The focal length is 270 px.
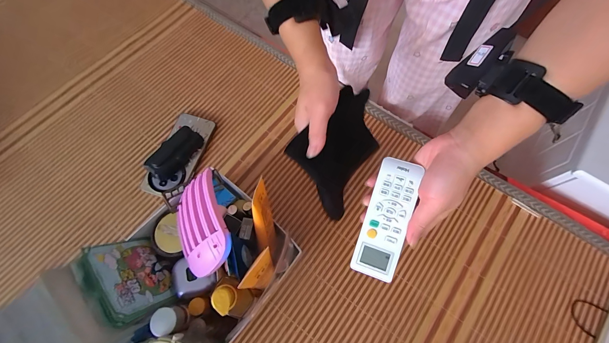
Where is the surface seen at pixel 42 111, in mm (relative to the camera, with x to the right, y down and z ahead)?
(-563, -129, 583)

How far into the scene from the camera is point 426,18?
1.412 ft

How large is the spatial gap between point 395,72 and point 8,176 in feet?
2.636

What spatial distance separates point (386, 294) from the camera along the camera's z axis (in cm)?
43.4

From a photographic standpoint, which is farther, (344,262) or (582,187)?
(582,187)

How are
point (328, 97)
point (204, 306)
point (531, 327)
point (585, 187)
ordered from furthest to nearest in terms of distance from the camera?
1. point (585, 187)
2. point (531, 327)
3. point (204, 306)
4. point (328, 97)

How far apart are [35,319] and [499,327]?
61.3 cm

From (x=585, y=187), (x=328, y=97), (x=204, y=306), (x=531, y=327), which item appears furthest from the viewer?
(x=585, y=187)

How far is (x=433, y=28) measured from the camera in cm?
42.0

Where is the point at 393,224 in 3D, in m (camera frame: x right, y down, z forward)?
(0.098, 0.058, 0.298)

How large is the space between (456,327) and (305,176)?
33.9 centimetres

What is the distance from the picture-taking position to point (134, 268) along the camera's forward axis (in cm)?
37.9

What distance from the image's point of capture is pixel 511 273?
0.446 metres

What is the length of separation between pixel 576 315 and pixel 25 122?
1072 millimetres

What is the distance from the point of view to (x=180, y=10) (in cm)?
67.4

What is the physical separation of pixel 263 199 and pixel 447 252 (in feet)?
1.048

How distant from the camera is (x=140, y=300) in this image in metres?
0.352

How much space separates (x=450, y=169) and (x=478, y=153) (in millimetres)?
28

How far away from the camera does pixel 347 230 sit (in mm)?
474

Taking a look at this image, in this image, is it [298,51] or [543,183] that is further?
[543,183]

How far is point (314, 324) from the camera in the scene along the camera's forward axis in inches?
16.56

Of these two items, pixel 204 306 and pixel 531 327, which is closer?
pixel 204 306

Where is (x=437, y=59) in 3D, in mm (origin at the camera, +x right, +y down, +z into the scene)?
(224, -189, 458)
